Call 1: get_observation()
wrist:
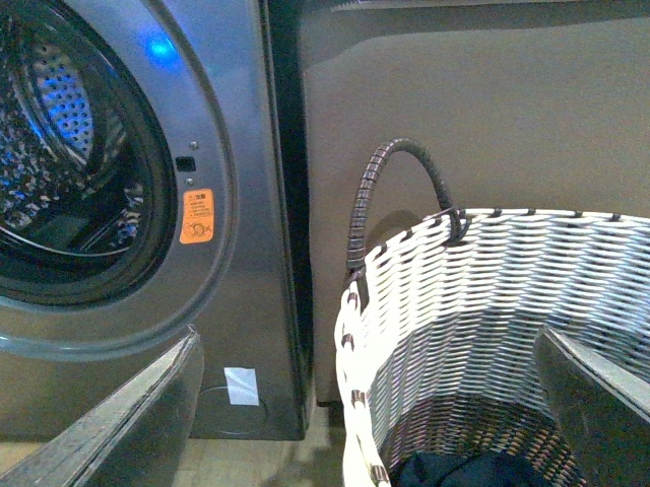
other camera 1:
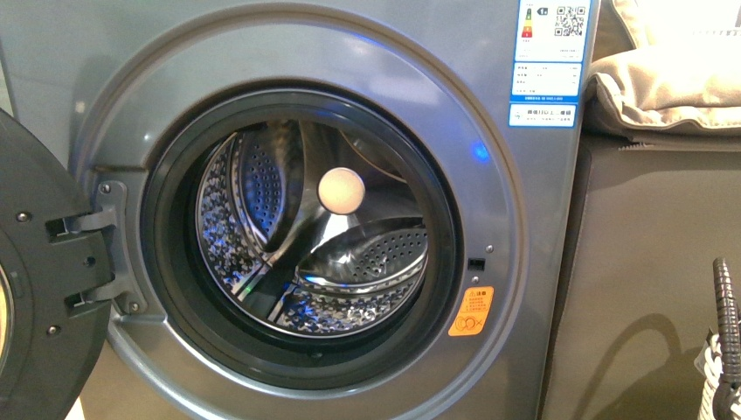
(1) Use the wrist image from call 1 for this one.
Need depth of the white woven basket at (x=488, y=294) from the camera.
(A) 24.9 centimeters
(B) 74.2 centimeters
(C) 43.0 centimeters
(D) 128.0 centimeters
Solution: C
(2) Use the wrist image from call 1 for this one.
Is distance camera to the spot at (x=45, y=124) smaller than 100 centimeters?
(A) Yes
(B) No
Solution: A
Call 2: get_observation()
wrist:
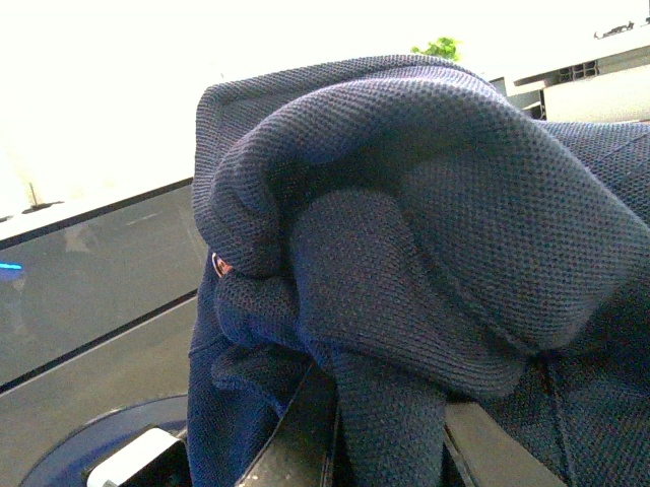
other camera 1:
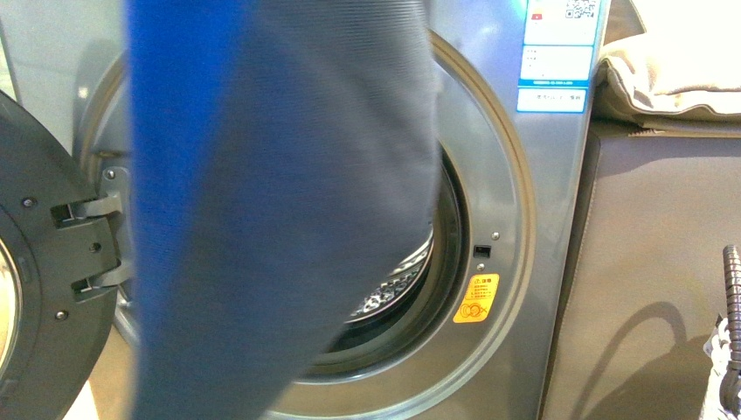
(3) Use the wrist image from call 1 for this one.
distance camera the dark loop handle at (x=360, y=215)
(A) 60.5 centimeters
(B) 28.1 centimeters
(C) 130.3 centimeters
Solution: B
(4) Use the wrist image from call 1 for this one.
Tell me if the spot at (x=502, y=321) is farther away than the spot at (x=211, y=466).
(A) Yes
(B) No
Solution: B
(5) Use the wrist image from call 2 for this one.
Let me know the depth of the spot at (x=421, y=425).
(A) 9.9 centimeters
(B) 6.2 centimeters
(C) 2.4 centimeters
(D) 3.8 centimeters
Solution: B
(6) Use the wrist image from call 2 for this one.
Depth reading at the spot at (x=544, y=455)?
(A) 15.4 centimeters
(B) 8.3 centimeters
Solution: B
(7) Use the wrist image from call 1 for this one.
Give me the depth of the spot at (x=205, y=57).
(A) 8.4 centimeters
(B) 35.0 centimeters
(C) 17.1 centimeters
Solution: B
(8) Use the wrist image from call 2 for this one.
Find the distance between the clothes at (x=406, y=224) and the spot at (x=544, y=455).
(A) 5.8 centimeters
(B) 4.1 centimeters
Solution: A
